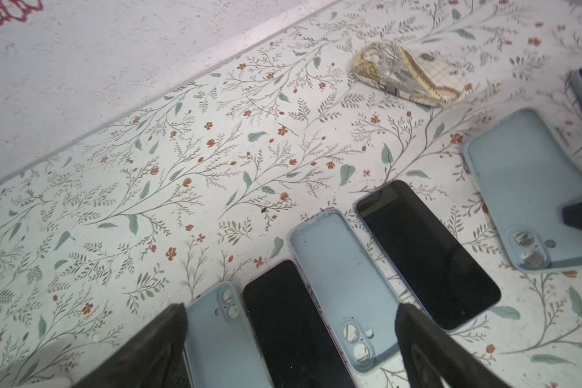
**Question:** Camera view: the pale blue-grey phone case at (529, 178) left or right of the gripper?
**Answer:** Right, that's it.

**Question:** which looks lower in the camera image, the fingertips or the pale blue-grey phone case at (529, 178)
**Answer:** In the camera image, the fingertips appear lower than the pale blue-grey phone case at (529, 178).

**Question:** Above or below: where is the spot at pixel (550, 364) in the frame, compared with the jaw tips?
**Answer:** The spot at pixel (550, 364) appears below the jaw tips in the frame.

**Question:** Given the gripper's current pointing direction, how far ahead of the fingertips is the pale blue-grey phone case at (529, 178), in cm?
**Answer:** 16.5 cm more.

